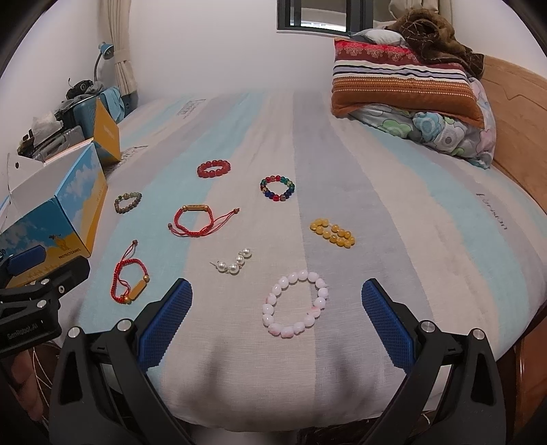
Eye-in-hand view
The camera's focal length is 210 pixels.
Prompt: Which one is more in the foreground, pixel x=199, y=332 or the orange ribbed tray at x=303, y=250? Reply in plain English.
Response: This image doesn't seem to have an orange ribbed tray in it.

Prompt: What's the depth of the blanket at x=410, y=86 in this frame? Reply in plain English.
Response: 54.3 cm or so.

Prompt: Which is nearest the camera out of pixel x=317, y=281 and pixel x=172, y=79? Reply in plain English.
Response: Pixel x=317, y=281 is in front.

